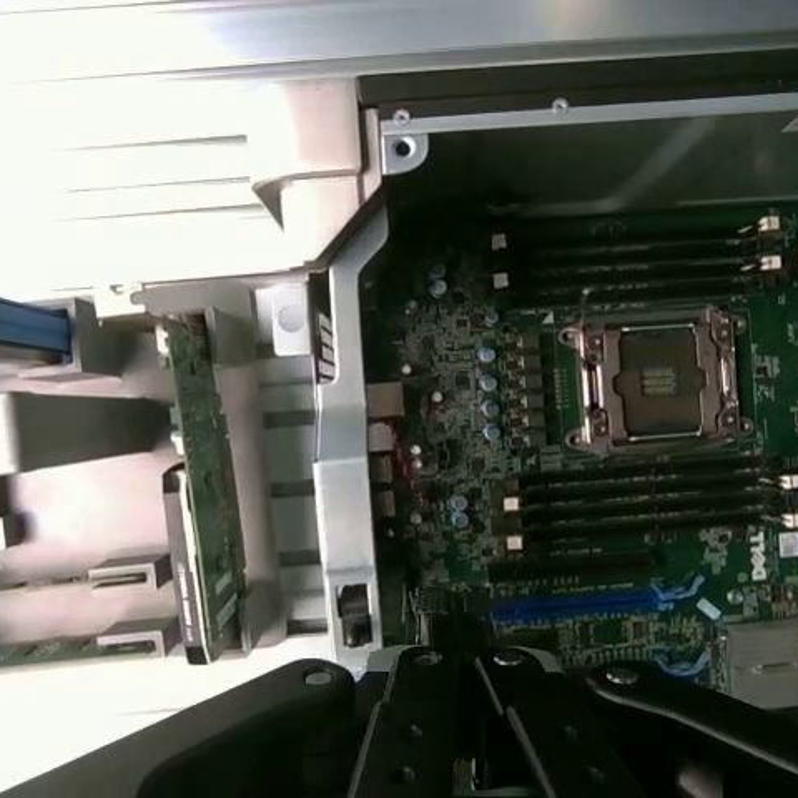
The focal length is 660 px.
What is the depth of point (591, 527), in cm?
35.3
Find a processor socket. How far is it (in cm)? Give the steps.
Location: (660, 394)
Edge pixels: (582, 387), (735, 377)
Apparent span = √((735 - 582)² + (387 - 377)²) = 153 px
Actual span ≈ 8.3 cm
Distance = focal length · actual span / apparent span = 660 · 8.3 / 153 = 35.8 cm
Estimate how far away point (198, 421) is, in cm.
30.6
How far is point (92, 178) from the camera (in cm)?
36.8
